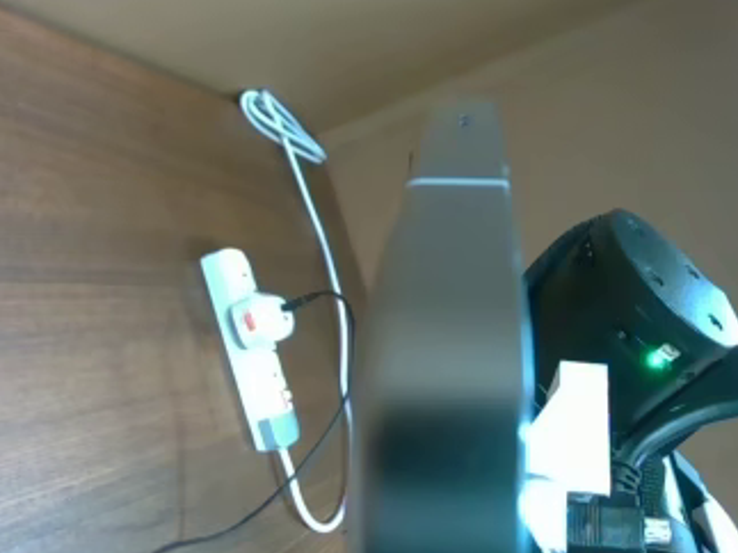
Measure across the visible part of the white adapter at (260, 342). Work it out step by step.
Real size ~ 20.4 cm
Opposite edges: (232, 249), (291, 444)
Apparent size = sqrt((291 - 232)**2 + (444 - 249)**2) = 204 px
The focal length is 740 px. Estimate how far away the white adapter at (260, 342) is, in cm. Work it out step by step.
Distance from the camera = focal length * real size / apparent size = 740 * 20.4 / 204 = 74.0 cm
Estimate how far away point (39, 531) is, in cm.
46.2
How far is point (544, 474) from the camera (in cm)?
14.2
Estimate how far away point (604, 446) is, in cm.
15.0
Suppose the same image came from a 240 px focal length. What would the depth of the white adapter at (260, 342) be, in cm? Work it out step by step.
Distance from the camera = focal length * real size / apparent size = 240 * 20.4 / 204 = 24.0 cm
